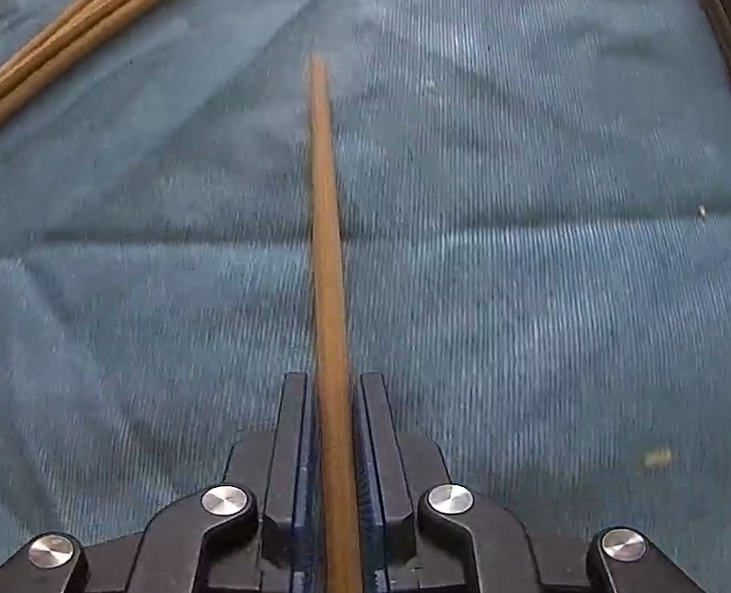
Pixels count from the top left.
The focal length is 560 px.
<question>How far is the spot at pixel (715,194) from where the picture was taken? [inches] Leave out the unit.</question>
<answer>5.7</answer>
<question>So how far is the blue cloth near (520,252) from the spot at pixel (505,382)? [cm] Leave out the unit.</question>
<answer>3.5</answer>
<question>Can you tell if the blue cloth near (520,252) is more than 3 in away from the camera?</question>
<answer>Yep.</answer>
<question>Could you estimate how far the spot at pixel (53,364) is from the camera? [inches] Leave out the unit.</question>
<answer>5.6</answer>
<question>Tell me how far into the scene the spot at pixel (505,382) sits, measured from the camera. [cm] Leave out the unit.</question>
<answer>13.2</answer>
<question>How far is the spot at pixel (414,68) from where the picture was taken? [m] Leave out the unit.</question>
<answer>0.169</answer>
